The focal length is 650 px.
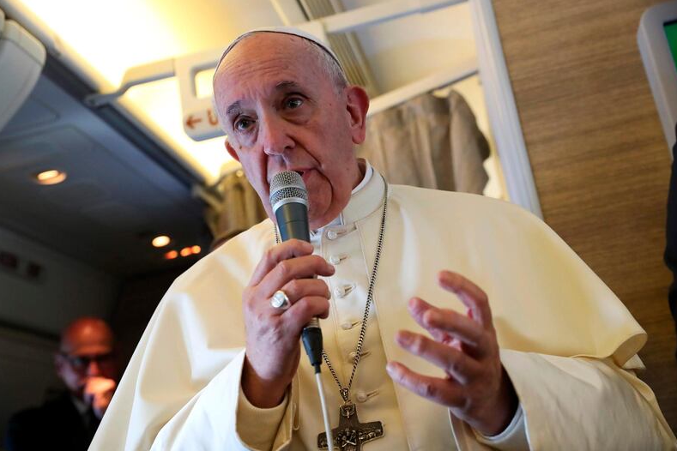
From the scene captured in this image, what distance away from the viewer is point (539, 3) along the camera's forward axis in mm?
2143

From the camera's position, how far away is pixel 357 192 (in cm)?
159

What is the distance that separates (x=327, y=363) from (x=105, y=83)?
2228 mm

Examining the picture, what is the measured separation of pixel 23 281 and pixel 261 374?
2.82 metres

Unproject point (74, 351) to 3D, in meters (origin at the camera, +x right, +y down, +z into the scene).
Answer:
(-1.43, 0.68, 3.53)

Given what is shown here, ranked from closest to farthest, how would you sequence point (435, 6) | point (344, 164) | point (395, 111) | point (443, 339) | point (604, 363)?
1. point (443, 339)
2. point (604, 363)
3. point (344, 164)
4. point (435, 6)
5. point (395, 111)

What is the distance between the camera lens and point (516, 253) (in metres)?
1.45

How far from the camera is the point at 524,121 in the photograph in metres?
2.06

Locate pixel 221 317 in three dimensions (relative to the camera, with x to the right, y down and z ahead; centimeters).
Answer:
(-26, 21, 146)

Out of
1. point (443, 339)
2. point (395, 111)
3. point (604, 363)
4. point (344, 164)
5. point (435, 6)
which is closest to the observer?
point (443, 339)

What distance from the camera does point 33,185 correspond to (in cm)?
341

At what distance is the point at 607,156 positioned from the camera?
6.48 ft

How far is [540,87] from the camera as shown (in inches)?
81.6

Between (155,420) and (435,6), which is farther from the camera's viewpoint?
(435,6)

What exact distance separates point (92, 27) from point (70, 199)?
1.01 m

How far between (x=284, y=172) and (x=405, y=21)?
2.89 metres

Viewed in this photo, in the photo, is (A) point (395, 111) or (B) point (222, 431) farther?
(A) point (395, 111)

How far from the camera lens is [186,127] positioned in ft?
9.13

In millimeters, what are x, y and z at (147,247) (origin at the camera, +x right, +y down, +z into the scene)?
(-1232, 141, 4202)

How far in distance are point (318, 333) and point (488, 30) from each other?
1.48m

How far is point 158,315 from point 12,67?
4.71 ft

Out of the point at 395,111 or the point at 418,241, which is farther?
the point at 395,111

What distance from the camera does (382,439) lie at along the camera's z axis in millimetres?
1214
